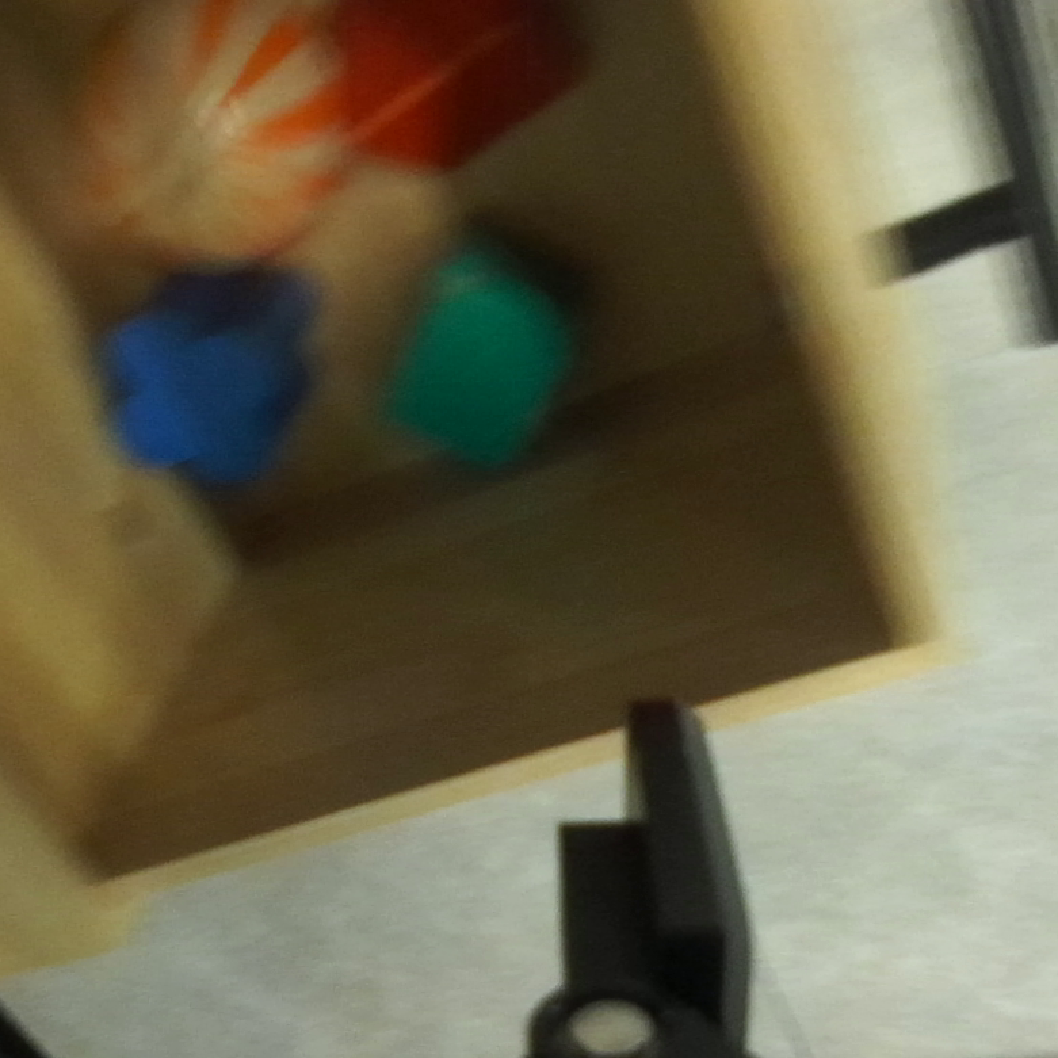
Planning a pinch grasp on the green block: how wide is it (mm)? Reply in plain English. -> About 35 millimetres across.
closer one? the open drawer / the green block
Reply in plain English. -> Closer: the open drawer
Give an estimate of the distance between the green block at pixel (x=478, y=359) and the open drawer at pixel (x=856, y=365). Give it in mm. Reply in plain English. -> Roughly 141 millimetres in a straight line.
